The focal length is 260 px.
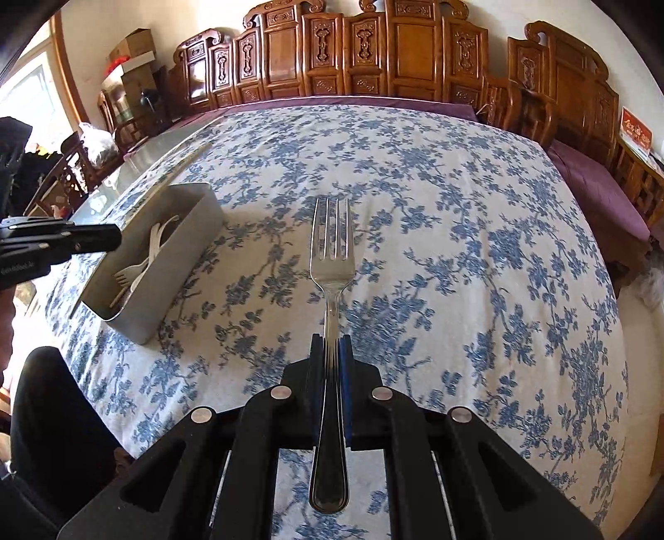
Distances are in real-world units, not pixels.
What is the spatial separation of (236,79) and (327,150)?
1393mm

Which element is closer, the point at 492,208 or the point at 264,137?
the point at 492,208

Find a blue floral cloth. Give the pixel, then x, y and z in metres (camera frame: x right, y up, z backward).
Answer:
(455, 250), at (0.132, 0.032, -0.246)

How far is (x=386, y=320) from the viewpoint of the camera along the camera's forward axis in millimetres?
210

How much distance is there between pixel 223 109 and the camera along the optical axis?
1.250 meters

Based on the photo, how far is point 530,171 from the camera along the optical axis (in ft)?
1.112

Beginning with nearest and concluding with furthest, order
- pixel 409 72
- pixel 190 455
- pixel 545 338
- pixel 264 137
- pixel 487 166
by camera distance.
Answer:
pixel 190 455
pixel 545 338
pixel 487 166
pixel 264 137
pixel 409 72

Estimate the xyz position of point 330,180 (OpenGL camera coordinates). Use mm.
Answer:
(1, 140, -342)

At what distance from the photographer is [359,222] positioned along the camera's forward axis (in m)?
0.284

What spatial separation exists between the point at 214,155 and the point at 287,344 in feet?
1.550

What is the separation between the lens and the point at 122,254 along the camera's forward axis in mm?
263

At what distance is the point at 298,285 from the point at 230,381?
4.27 inches

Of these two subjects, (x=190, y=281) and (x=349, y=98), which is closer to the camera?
(x=190, y=281)

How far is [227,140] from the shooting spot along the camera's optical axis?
0.522 meters

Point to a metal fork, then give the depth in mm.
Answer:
(333, 272), 151 mm

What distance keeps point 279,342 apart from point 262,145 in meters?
0.422

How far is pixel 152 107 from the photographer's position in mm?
1182

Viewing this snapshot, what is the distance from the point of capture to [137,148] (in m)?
1.131

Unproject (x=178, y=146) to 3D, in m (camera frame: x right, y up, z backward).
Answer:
(-0.441, 0.387, -0.572)
